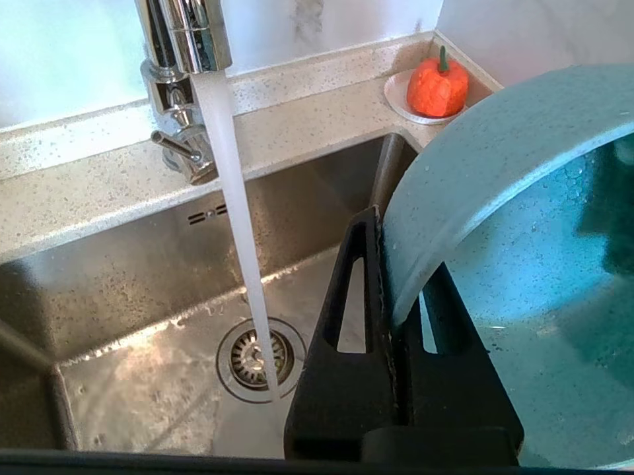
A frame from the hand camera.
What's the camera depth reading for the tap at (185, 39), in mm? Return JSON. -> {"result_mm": 184}
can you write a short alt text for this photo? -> a black gripper holds a light blue bowl-like container over a metal sink with the water running.
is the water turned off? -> no, water is streaming down into the sink.
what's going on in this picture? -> a black gripper is holding a blue rounded container by its rim beside a running tap in a steel sink, with a small orange pumpkin-shaped thing on a white dish in the corner of the speckled counter.
